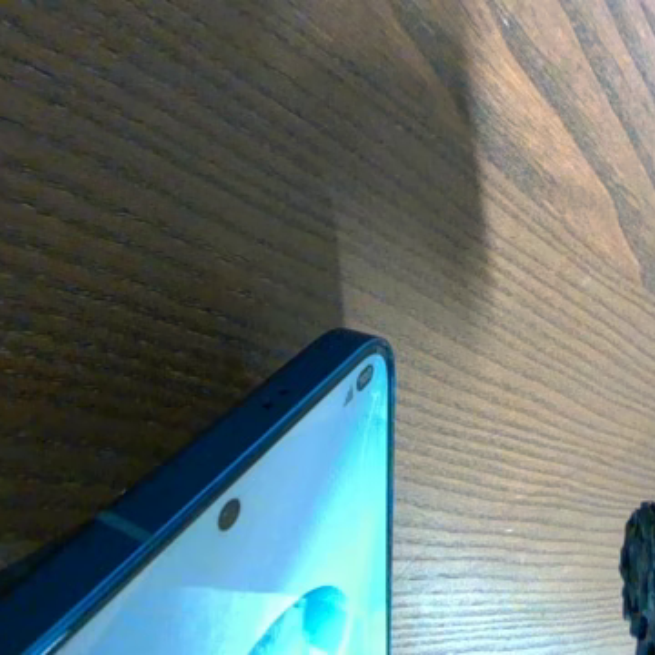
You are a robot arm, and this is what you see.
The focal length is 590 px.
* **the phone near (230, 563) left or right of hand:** Left
